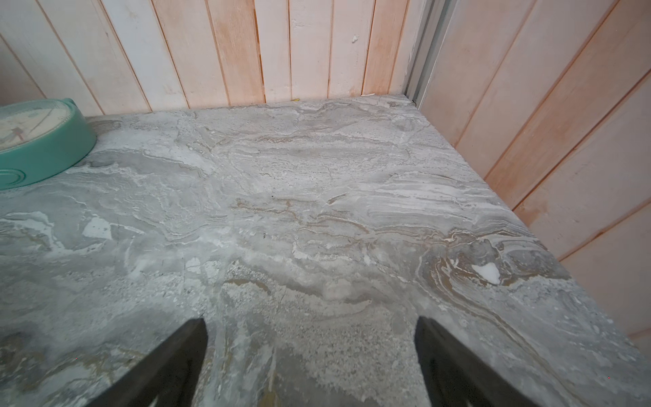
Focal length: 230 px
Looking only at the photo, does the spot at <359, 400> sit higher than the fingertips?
No.
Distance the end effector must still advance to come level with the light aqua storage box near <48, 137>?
Roughly 19 centimetres ahead of the tips.
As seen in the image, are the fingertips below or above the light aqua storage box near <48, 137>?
The fingertips appear below the light aqua storage box near <48, 137> in the image.
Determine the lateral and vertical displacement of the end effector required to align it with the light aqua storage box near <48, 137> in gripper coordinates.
Move 30 centimetres to the left and 3 centimetres up.
